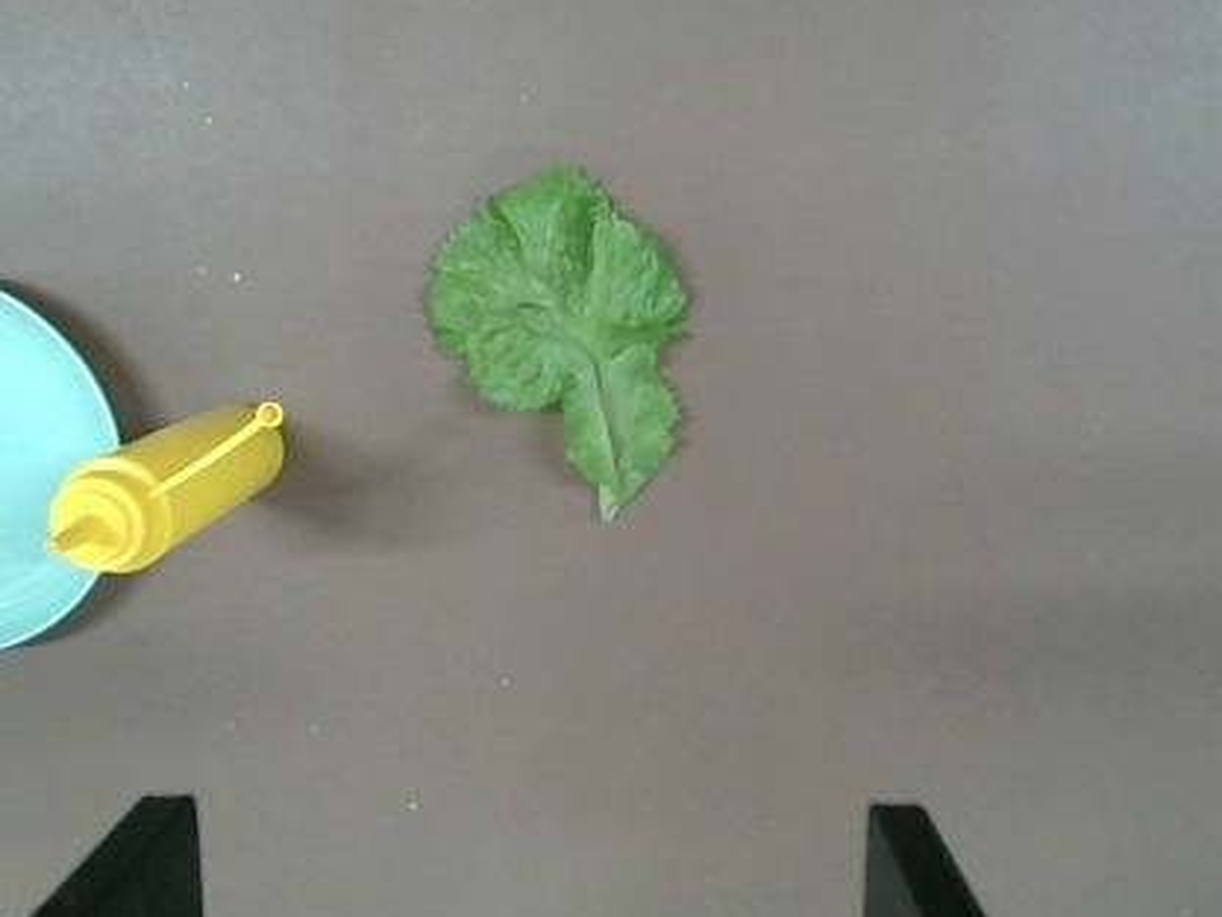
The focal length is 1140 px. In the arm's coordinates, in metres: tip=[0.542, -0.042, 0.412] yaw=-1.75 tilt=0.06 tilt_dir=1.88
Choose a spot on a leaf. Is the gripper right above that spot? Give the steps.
Leaf: at (556, 295)
Going straight down, the gripper lands at: (628, 422)
Error right in the image ≈ -0.034 m
Error up in the image ≈ 0.063 m
Image right, in the arm's axes = (cos(yaw), sin(yaw)) = (cos(-1.75), sin(-1.75)) = (-0.178, -0.984)
Image up, in the arm's axes = (-sin(yaw), cos(yaw)) = (0.984, -0.178)
Move = error right × image right + error up × image up = -0.034 × (-0.178, -0.984) + 0.063 × (0.984, -0.178) = (0.068, 0.022) m
Goal = tip + move = (0.542, -0.042) + (0.068, 0.022) = (0.610, -0.020) m
Length of the move = √(0.068² + 0.022²) = 0.071 m
Lined up (within 0.02 m)? 0.071 ≥ 0.02, so no
